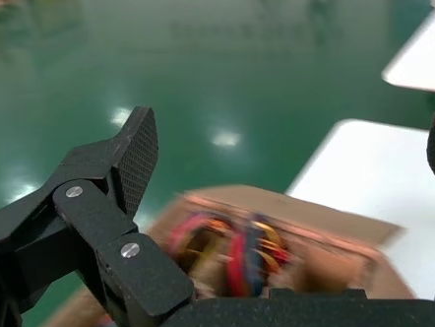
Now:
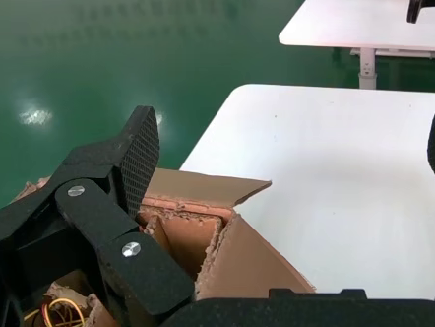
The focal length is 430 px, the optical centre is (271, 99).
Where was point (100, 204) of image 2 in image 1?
on the gripper
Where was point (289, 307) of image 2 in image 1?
on the gripper
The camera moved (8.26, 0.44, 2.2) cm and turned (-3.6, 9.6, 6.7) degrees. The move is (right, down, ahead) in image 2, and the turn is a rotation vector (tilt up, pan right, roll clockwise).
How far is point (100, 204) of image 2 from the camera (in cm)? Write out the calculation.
Match in image 1: it moves with the camera, so can't triangulate
Estimated depth ≈ 10.2 cm
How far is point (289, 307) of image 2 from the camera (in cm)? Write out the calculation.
Match in image 1: it moves with the camera, so can't triangulate
Estimated depth ≈ 6.9 cm
